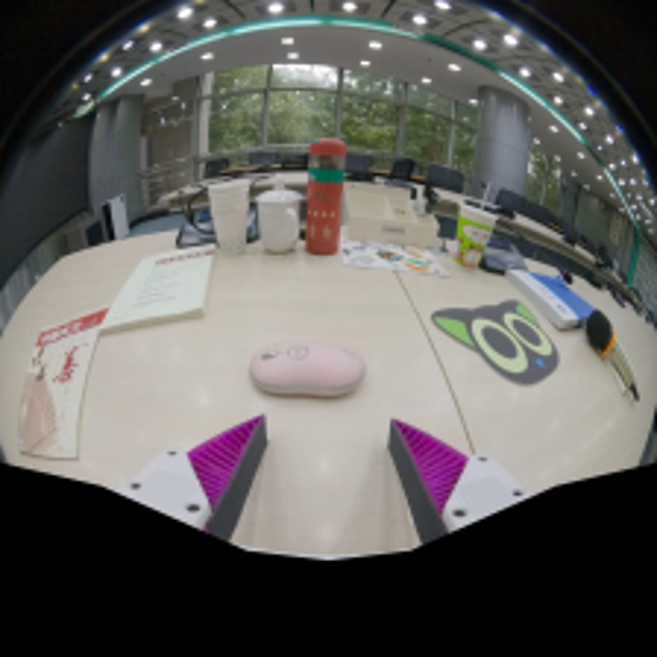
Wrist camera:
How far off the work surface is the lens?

7.6 inches

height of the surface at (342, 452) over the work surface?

0.0 inches

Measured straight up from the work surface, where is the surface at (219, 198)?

4.6 inches

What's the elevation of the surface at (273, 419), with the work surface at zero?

0.0 inches

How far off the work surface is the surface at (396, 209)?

2.8 inches

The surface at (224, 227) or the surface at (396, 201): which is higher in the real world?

The surface at (396, 201)

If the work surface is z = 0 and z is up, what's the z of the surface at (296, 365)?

1.1 inches

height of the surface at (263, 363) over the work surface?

0.9 inches

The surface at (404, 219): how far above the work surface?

2.1 inches

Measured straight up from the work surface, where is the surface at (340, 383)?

0.7 inches

